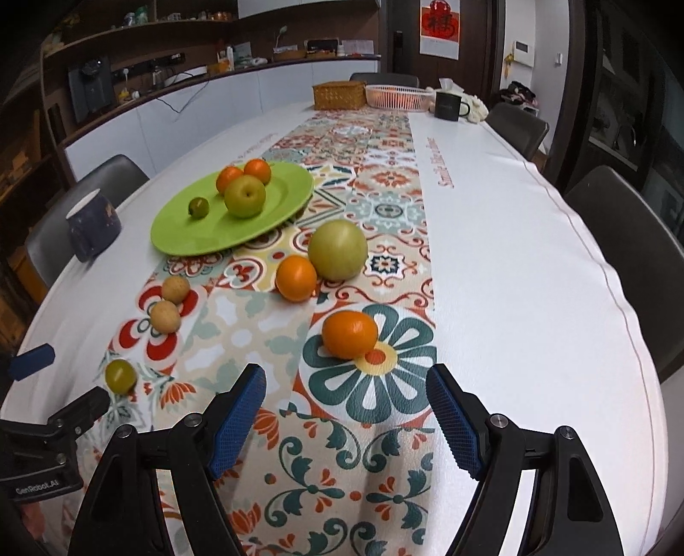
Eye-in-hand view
So between the orange at pixel <350, 332> and the large yellow-green fruit at pixel <338, 248>, which one is the smaller item in reality?
The orange.
Seen in the photo, is the lime green plate at pixel <176, 234> positioned left or right of the large yellow-green fruit at pixel <338, 248>?
Left.
depth relative to the camera, the orange at pixel <350, 332> vs the lime green plate at pixel <176, 234>: farther or closer?
Closer.
Relative to the orange at pixel <350, 332>, which way is the lime green plate at pixel <176, 234> in the photo: right or left?
Left.
